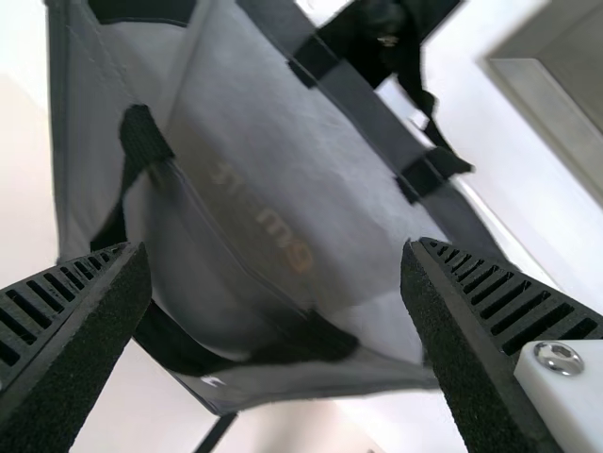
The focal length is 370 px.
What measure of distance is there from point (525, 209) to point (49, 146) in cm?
63.1

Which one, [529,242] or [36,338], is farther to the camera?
[529,242]

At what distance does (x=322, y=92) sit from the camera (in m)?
0.279

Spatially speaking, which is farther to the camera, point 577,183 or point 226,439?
point 226,439

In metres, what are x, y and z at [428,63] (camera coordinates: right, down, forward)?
(0.131, -0.168, 0.381)

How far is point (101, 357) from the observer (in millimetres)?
85

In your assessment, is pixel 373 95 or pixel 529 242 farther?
pixel 529 242

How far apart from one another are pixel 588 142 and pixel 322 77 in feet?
0.885

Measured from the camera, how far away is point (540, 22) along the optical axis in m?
0.314

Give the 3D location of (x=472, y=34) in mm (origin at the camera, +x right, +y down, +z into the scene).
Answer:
(161, -181, 346)

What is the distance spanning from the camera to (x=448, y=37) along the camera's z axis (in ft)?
1.179

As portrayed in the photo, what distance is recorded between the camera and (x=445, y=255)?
0.336ft

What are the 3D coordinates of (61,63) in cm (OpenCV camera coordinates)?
(-13.4, -9.0, 20.4)

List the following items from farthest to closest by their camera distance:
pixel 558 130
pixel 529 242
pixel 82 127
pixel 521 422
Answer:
pixel 529 242 > pixel 558 130 > pixel 82 127 > pixel 521 422

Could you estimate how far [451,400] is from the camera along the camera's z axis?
80mm

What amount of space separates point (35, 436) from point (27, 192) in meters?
0.534

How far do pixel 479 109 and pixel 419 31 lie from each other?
0.190 m

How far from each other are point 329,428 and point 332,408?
0.030 meters

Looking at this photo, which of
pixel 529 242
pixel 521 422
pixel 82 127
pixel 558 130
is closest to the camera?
pixel 521 422

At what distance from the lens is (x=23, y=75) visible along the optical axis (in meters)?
0.513

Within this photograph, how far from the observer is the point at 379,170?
11.48 inches

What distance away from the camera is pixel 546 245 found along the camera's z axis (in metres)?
0.431

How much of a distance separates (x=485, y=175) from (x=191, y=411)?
464mm
